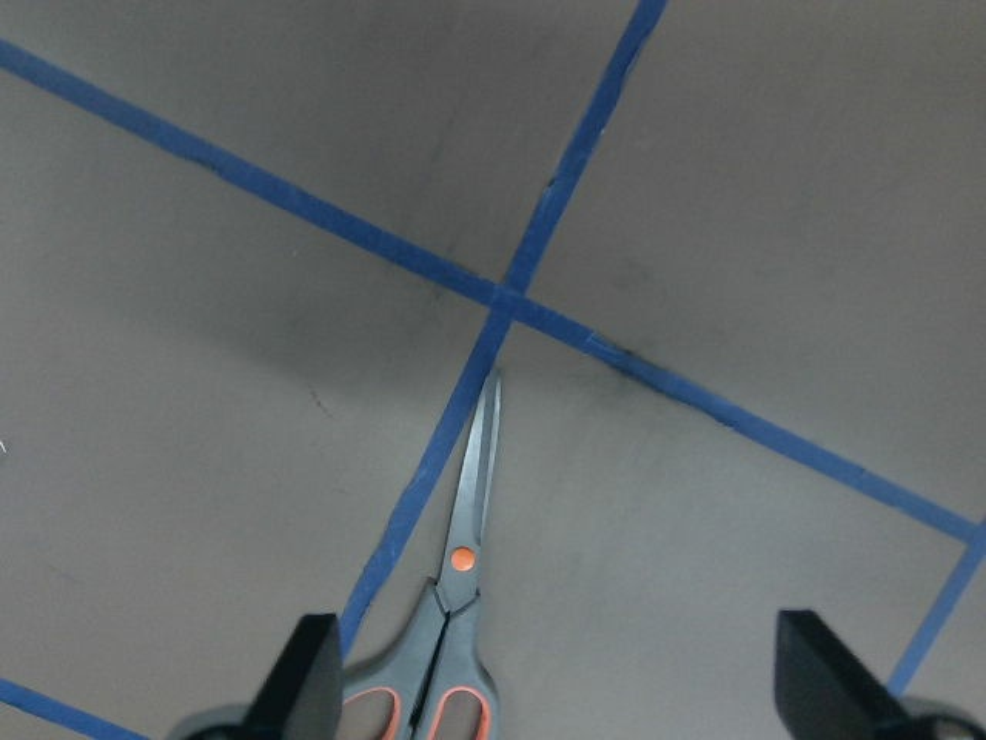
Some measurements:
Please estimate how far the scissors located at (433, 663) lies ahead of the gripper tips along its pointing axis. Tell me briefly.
13.8 centimeters.
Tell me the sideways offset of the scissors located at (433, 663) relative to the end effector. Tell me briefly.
4.0 centimeters left, approximately.
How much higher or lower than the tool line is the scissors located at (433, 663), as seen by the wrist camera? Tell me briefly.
Around 8.2 centimeters down, I think.
